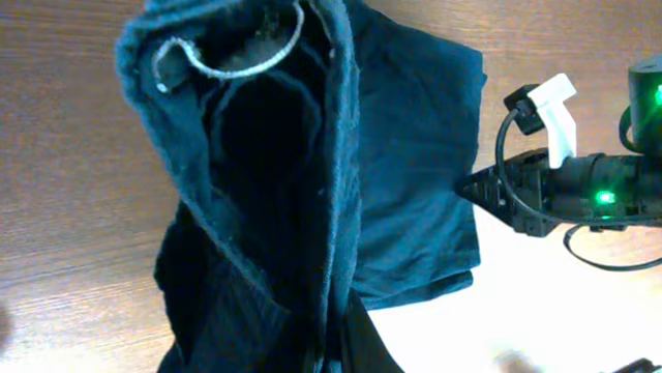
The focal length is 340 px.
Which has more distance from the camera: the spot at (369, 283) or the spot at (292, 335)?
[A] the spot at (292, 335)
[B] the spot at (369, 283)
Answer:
B
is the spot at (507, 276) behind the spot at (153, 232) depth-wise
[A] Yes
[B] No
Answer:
A
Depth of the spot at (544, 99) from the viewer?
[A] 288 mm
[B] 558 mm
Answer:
A
